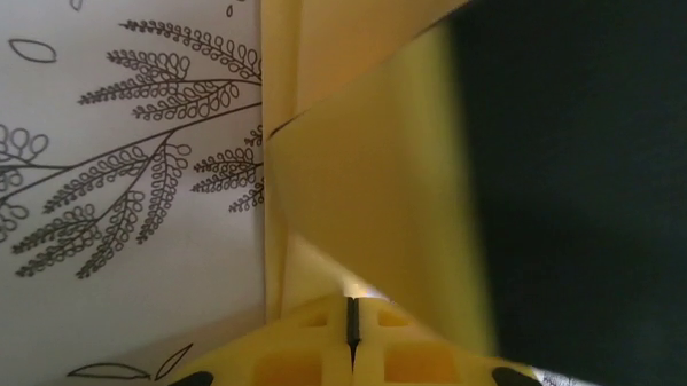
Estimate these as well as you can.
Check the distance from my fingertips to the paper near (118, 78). roughly 6.4 cm
